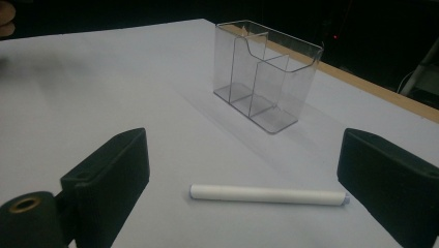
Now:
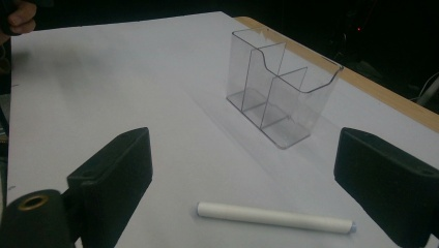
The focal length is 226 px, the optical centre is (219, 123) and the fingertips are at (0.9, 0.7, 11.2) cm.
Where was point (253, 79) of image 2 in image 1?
[238, 71]
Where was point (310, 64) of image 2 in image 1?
[292, 51]
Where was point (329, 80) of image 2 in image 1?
[312, 61]
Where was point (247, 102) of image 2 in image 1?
[234, 95]
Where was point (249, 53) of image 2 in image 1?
[232, 42]
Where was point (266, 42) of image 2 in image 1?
[249, 35]
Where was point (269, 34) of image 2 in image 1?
[251, 26]
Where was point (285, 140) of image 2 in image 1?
[274, 126]
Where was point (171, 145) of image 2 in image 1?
[160, 137]
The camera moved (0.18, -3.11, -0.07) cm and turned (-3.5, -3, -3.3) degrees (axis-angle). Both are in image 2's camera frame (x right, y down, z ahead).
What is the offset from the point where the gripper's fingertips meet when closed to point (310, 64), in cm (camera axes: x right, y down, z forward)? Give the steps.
In image 1: (292, 51)
Lens distortion: small
Corrected for the turn = (292, 51) rotated by (3.5, 3, 3.3) degrees = (312, 39)
Shift in y = 39 - 64 = -25 px
Pixels from centre = 39 - 123 = -84 px
Depth = (focal length * move down - pixels from centre * move ahead) / shift = (226 * (-3.11) - (-84) * (-0.07)) / (-25) = (-702.86 - 5.88) / (-25) = -708.74 / (-25) = 28.3 cm
Right of the camera = (x - centre x) * depth / focal length = (310 - 219) * 28.3 / 226 = 11.4 cm
Down from the camera = (y - centre y) * depth / focal length = (64 - 123) * 28.3 / 226 = -7.4 cm
From the fingertips = (right, down, depth) - fingertips = (11.4, -7.4, 28.3) - (0.9, 0.7, 11.2) = (10.5, -8.1, 17.1) cm
Between the fingers? no
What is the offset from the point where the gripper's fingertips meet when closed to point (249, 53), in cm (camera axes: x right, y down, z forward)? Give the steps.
In image 1: (232, 42)
Lens distortion: small
Corrected for the turn = (232, 42) rotated by (3.5, 3, 3.3) degrees = (250, 27)
Shift in y = 27 - 53 = -26 px
Pixels from centre = 27 - 123 = -96 px
Depth = (focal length * move down - pixels from centre * move ahead) / shift = (226 * (-3.11) - (-96) * (-0.07)) / (-26) = (-702.86 - 6.72) / (-26) = -709.58 / (-26) = 27.3 cm
Right of the camera = (x - centre x) * depth / focal length = (249 - 219) * 27.3 / 226 = 3.6 cm
Down from the camera = (y - centre y) * depth / focal length = (53 - 123) * 27.3 / 226 = -8.5 cm
From the fingertips = (right, down, depth) - fingertips = (3.6, -8.5, 27.3) - (0.9, 0.7, 11.2) = (2.7, -9.2, 16.1) cm
Between the fingers? no
